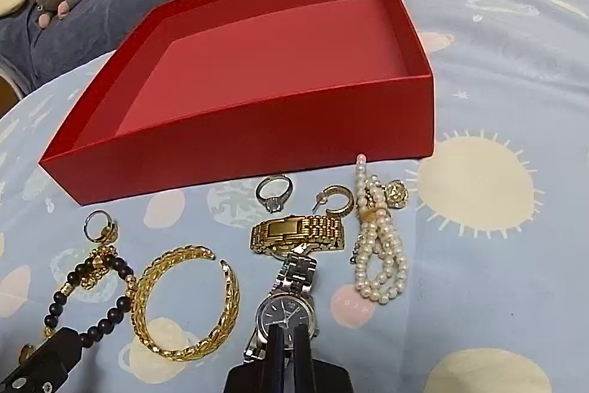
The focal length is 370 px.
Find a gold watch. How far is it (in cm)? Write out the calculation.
Pixel: (297, 233)
Opposite edges: (249, 243), (343, 228)
Size in the image = √((343 − 249)² + (243 − 228)²) = 95 px
Physical size ≈ 4.5 cm
Depth = focal length × physical size ÷ size in the image = 370 × 4.5 ÷ 95 = 17.5 cm
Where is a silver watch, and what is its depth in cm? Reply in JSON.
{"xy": [288, 311], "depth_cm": 14.6}
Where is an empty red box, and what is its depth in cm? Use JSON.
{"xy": [252, 137], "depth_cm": 18.0}
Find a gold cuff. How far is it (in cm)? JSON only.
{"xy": [186, 305], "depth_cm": 17.1}
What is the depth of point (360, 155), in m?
0.179
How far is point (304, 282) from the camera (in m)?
0.154
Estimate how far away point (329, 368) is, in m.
0.096
